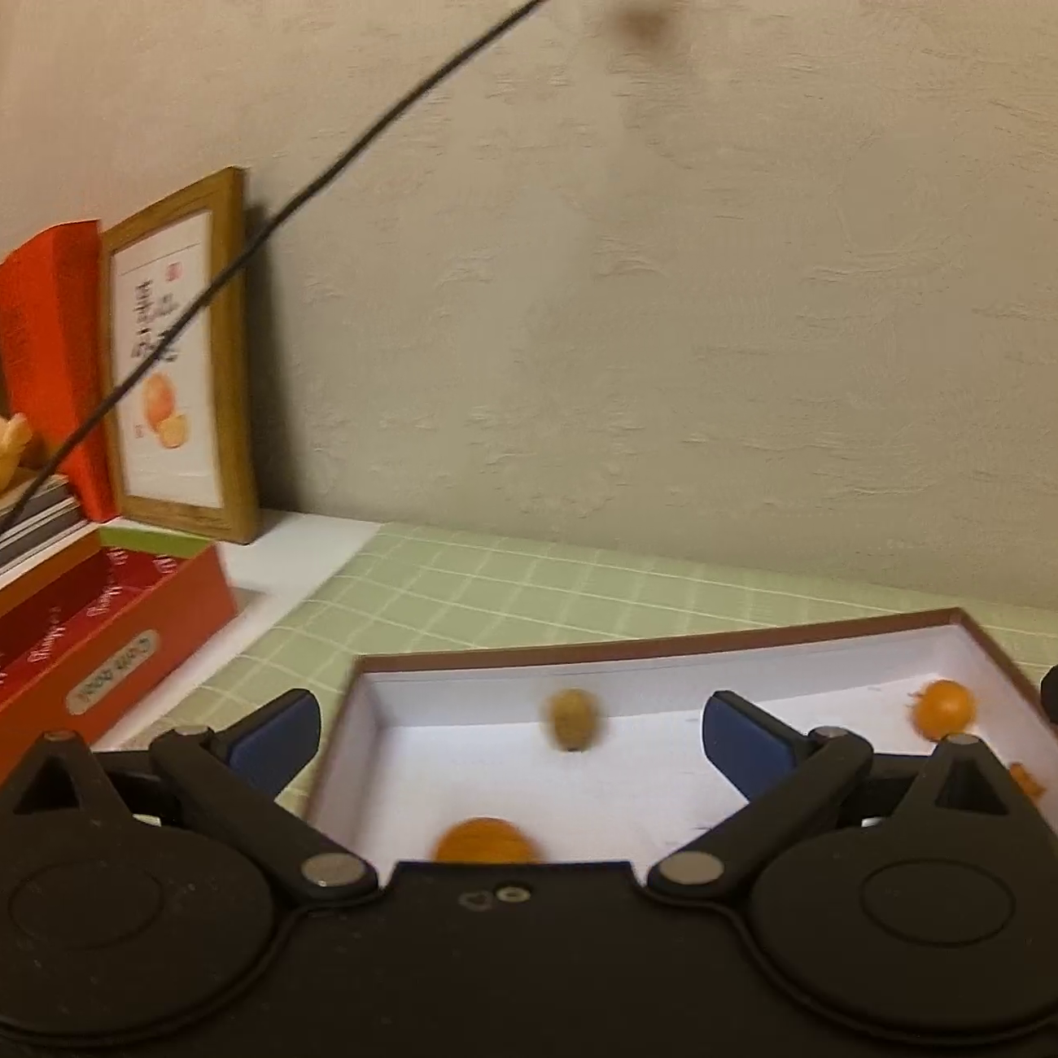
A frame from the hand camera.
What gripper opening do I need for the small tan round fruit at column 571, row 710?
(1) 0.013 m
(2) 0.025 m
(2)
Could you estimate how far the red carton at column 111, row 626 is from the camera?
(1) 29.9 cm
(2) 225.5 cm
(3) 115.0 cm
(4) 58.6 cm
(1)
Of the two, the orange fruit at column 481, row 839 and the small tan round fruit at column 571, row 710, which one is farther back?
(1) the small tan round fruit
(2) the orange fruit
(1)
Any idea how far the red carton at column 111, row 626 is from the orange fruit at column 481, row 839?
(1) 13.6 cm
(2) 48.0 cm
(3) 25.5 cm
(3)
